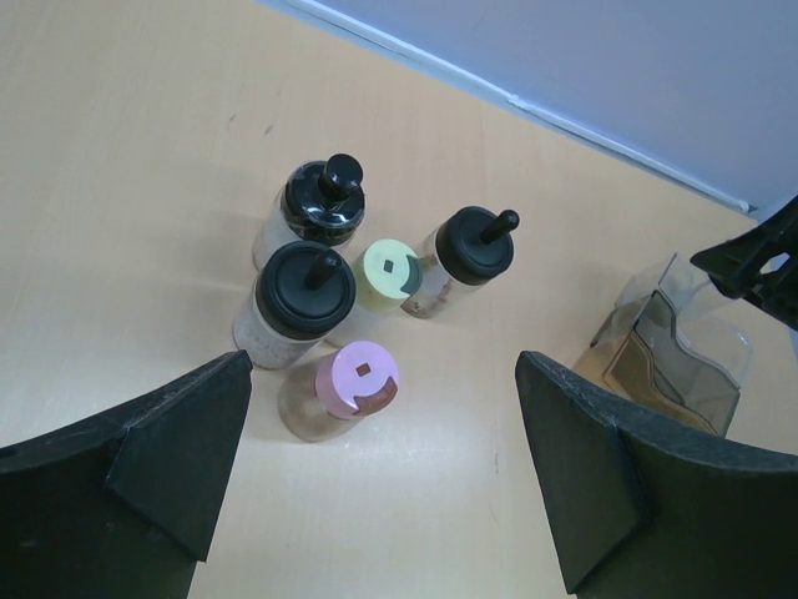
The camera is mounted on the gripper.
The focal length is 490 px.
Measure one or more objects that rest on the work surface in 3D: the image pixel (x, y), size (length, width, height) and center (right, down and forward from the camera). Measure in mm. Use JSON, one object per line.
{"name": "clear plastic container", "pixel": [319, 399], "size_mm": [61, 50, 106], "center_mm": [-47, 66, 350]}

